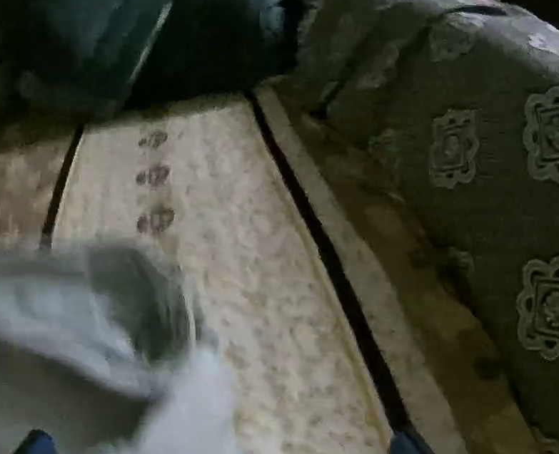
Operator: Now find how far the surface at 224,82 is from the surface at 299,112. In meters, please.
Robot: 0.179 m
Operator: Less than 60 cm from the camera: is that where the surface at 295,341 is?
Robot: Yes
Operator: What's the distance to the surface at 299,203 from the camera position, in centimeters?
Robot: 49.3 cm
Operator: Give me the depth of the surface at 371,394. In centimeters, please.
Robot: 31.2 cm
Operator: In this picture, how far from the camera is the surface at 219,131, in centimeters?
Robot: 66.0 cm
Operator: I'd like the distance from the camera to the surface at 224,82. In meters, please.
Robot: 0.761 m
